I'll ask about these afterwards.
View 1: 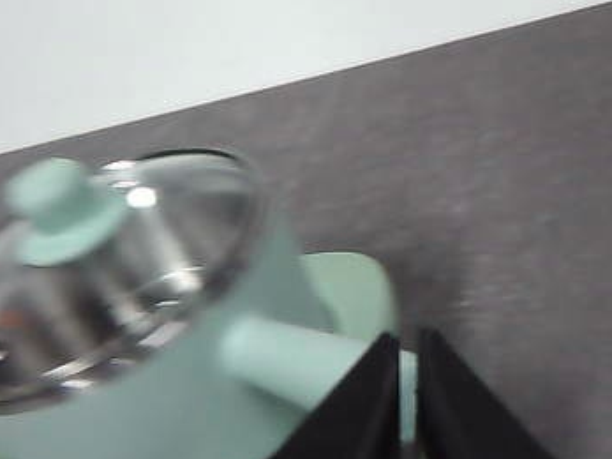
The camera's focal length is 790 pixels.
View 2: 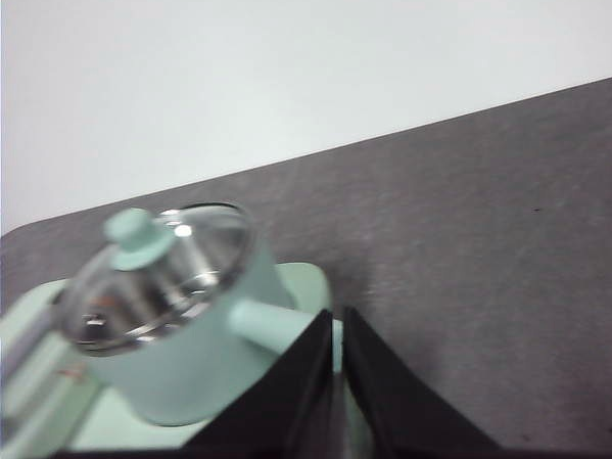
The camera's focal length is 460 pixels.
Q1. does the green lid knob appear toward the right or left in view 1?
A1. Left.

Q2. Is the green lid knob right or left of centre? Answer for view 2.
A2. Left.

